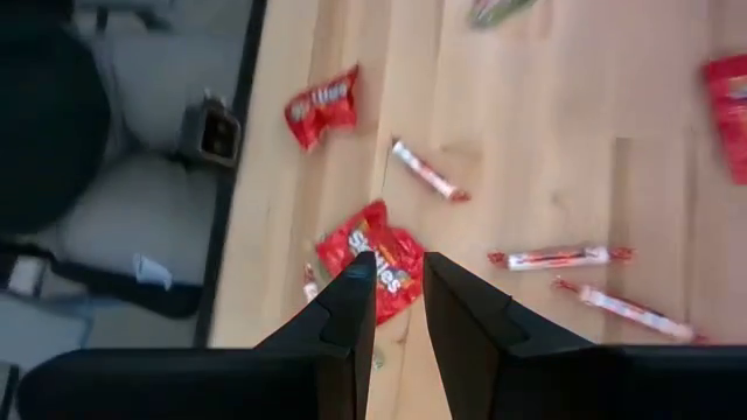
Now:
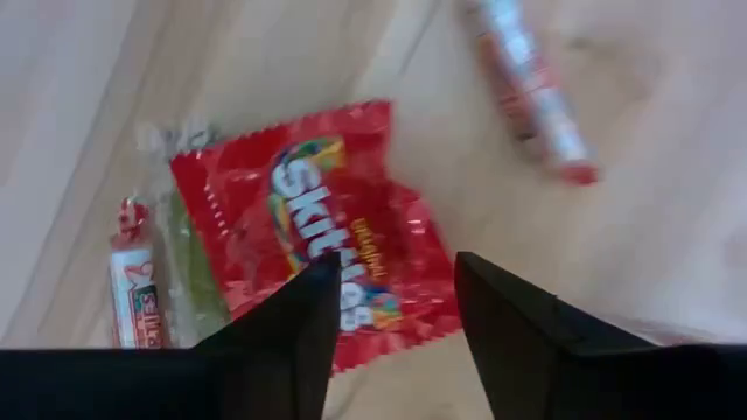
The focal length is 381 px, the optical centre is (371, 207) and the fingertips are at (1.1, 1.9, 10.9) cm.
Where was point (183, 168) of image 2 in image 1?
[320, 249]
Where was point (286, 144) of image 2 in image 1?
[349, 228]
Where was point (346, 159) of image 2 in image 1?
[369, 226]
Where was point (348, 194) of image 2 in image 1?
[374, 238]
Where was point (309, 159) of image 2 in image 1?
[358, 230]
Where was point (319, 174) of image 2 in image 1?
[362, 234]
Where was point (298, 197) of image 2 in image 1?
[359, 245]
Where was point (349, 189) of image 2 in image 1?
[374, 236]
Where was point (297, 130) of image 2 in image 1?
[351, 222]
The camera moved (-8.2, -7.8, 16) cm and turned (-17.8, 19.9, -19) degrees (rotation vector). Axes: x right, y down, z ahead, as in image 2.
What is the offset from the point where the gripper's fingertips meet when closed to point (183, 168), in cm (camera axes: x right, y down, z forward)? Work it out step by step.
In image 1: (320, 249)
Lens distortion: small
Corrected for the turn = (320, 249) rotated by (17.8, -19.9, 19) degrees = (179, 82)
Parallax in y = 82 - 168 = -86 px
Pixels from centre = 82 - 207 = -125 px
Depth = (focal length * move down - pixels from centre * move ahead) / parallax = (381 * (-7.8) - (-125) * 16) / (-86) = (-2971.8 - (-2000)) / (-86) = -971.8 / (-86) = 11.3 cm
Right of the camera = (x - centre x) * depth / focal length = (183 - 371) * 11.3 / 381 = -5.6 cm
Down from the camera = (y - centre y) * depth / focal length = (168 - 207) * 11.3 / 381 = -1.2 cm
From the fingertips = (right, down, depth) - fingertips = (-5.6, -1.2, 11.3) - (1.1, 1.9, 10.9) = (-6.7, -3.1, 0.4) cm
Would the fingertips close on that exact spot? no
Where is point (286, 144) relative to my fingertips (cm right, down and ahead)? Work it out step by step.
In image 1: (349, 228)
Lens distortion: small
Corrected for the turn = (349, 228) rotated by (17.8, -19.9, 19) degrees = (220, 71)
Parallax in y = 71 - 144 = -73 px
Pixels from centre = 71 - 207 = -136 px
Depth = (focal length * move down - pixels from centre * move ahead) / parallax = (381 * (-7.8) - (-136) * 16) / (-73) = (-2971.8 - (-2176)) / (-73) = -795.8 / (-73) = 10.9 cm
Right of the camera = (x - centre x) * depth / focal length = (286 - 371) * 10.9 / 381 = -2.4 cm
Down from the camera = (y - centre y) * depth / focal length = (144 - 207) * 10.9 / 381 = -1.8 cm
From the fingertips = (right, down, depth) - fingertips = (-2.4, -1.8, 10.9) - (1.1, 1.9, 10.9) = (-3.5, -3.7, 0.0) cm
Would the fingertips close on that exact spot? no
